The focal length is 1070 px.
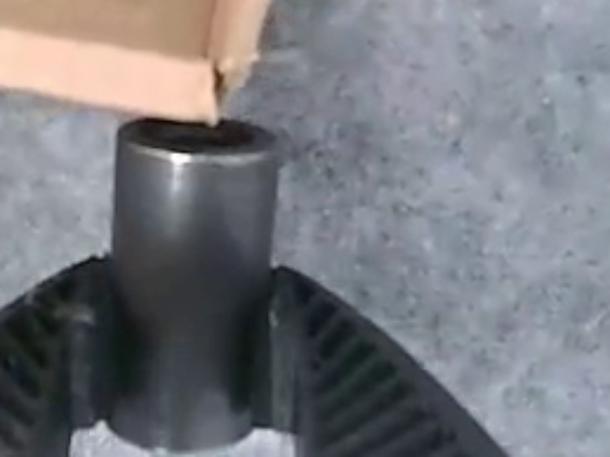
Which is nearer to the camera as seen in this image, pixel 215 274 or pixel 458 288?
pixel 215 274

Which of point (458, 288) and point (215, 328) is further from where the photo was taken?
point (458, 288)

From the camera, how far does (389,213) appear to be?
6.29 inches

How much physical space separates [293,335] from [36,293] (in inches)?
1.14

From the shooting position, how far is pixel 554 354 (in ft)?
0.542

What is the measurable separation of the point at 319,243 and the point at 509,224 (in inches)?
1.12

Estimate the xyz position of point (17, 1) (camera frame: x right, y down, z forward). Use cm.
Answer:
(-4.0, -3.2, 14.4)

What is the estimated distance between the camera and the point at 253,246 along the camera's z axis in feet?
0.393

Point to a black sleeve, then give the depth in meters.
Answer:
(191, 243), 0.116 meters

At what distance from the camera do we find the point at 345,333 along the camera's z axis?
119 mm

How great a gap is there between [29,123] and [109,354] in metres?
0.045

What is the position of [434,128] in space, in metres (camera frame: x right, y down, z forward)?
(0.019, -0.015, 0.159)

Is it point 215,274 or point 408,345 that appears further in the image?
point 408,345

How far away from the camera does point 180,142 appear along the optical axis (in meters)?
0.116

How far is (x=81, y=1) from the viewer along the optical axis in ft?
0.478

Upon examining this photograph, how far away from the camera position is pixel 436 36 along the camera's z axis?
157 mm

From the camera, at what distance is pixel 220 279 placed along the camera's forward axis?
0.118 meters

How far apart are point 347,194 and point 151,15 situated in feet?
0.128
